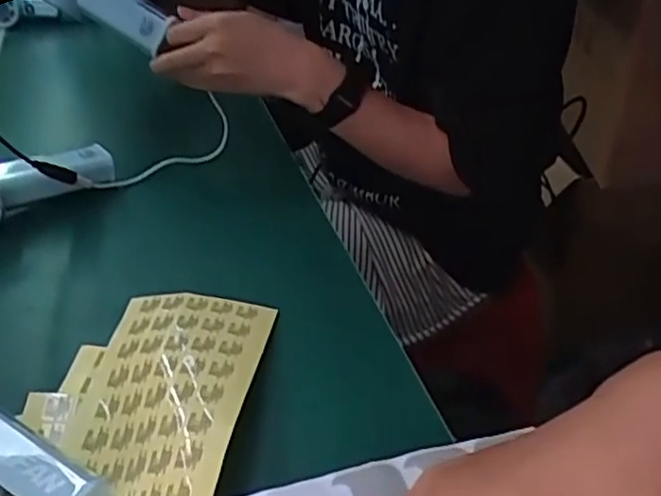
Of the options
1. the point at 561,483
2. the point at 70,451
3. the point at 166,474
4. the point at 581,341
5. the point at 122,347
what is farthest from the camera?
the point at 581,341

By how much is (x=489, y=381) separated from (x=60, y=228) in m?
0.655

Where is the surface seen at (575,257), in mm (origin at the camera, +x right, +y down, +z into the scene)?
(327, 13, 947)

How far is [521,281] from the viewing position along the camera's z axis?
94.2 cm

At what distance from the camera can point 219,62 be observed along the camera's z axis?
0.558 m

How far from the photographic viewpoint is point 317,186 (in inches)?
34.26

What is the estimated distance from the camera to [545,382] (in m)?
0.991

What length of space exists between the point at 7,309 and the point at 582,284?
2.435 feet

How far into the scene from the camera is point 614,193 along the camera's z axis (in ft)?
3.791

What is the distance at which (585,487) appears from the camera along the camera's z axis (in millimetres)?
236

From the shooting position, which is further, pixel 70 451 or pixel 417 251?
pixel 417 251

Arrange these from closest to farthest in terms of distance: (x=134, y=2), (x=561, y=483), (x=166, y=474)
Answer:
1. (x=561, y=483)
2. (x=166, y=474)
3. (x=134, y=2)

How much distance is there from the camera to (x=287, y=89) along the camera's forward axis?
0.591 meters

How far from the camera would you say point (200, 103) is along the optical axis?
0.619 metres

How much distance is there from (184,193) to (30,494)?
0.328 meters

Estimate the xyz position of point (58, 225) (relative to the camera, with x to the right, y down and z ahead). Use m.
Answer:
(-0.220, -0.018, 0.547)

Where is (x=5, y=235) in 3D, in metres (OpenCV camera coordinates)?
(-0.259, -0.010, 0.536)

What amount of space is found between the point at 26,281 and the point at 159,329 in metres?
0.141

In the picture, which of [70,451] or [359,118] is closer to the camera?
[70,451]

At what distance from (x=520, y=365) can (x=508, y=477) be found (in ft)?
2.507

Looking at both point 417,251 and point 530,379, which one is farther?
point 530,379

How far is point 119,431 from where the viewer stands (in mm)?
379
